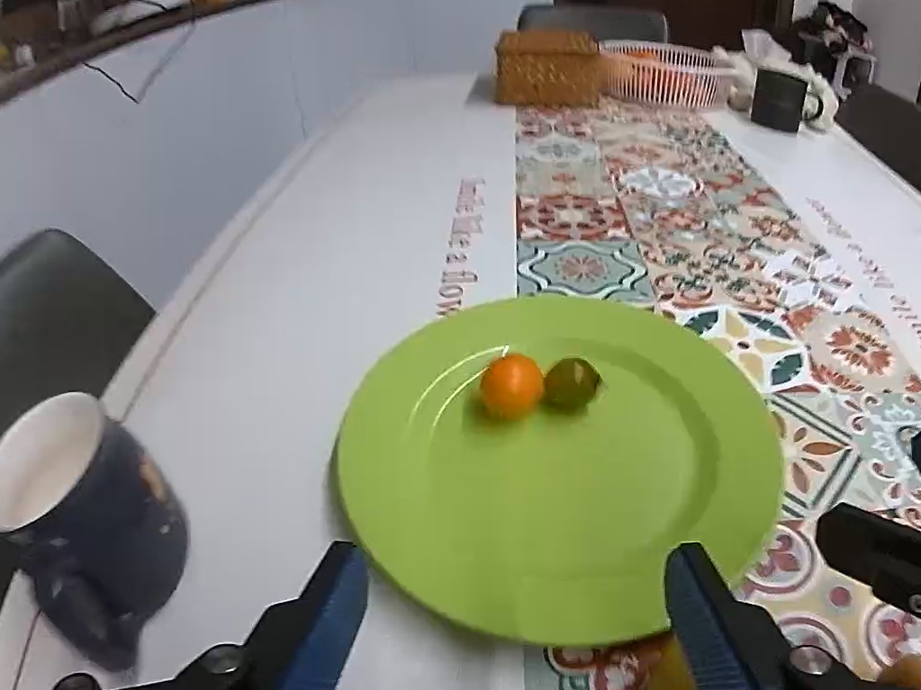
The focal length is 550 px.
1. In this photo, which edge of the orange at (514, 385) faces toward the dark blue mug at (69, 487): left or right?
Left
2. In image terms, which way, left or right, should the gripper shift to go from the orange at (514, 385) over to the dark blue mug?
Left
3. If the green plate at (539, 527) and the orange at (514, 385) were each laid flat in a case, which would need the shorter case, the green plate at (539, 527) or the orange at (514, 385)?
The orange
